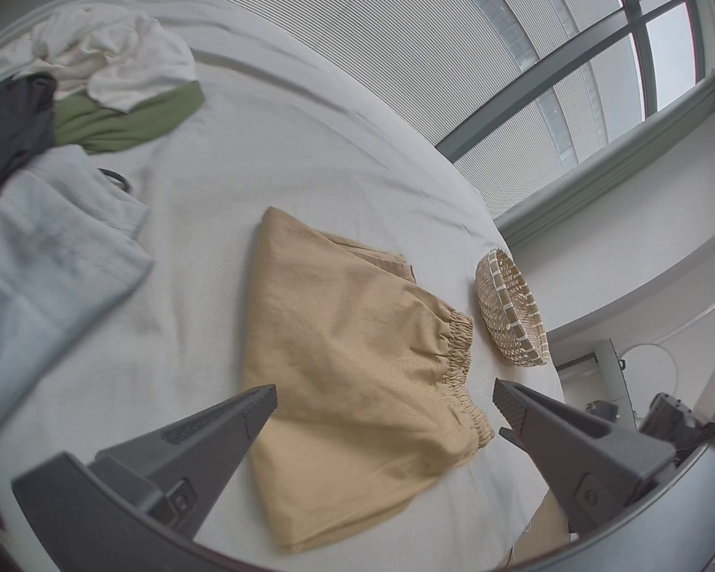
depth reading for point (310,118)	0.350 m.
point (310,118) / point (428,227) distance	0.310 m.
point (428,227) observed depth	0.456 m.
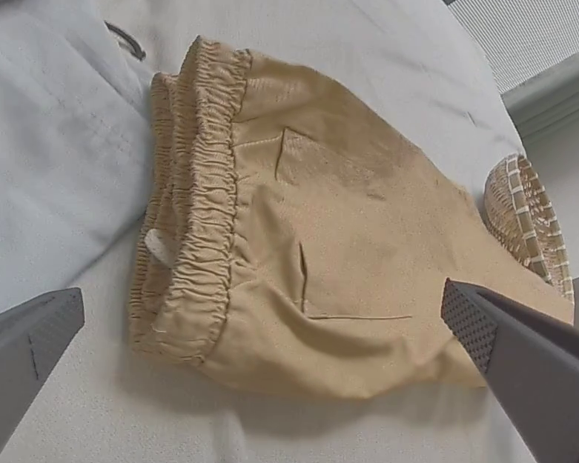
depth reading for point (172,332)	0.140 m.
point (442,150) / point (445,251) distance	0.295 m.
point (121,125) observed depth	0.174 m.
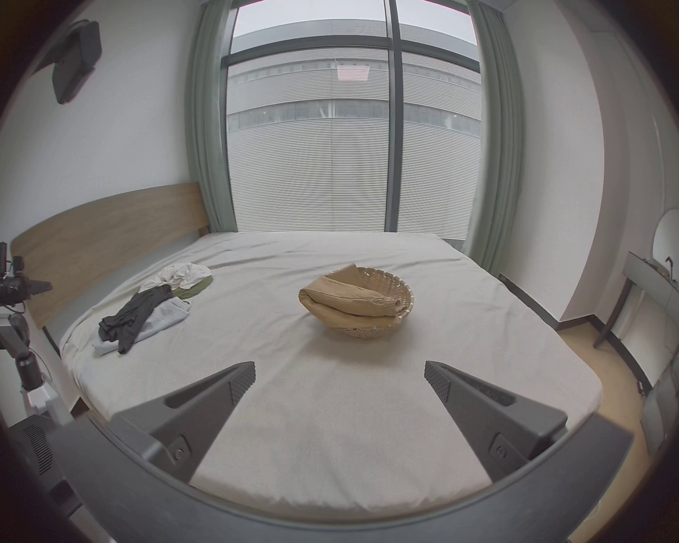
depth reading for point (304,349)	0.416 m.
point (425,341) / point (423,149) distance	1.391 m.
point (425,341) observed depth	0.423 m.
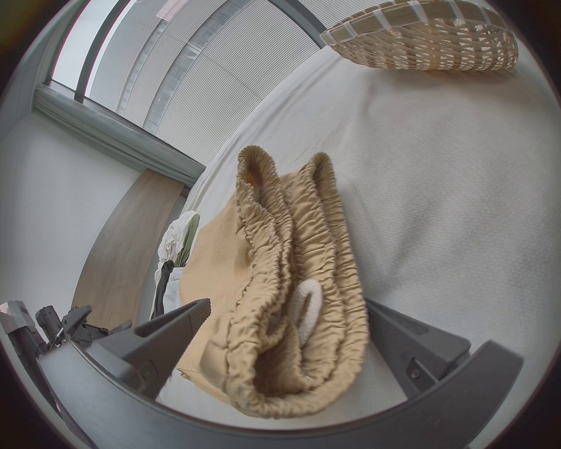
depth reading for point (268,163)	0.103 m.
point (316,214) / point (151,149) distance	1.445 m.
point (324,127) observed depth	0.153 m.
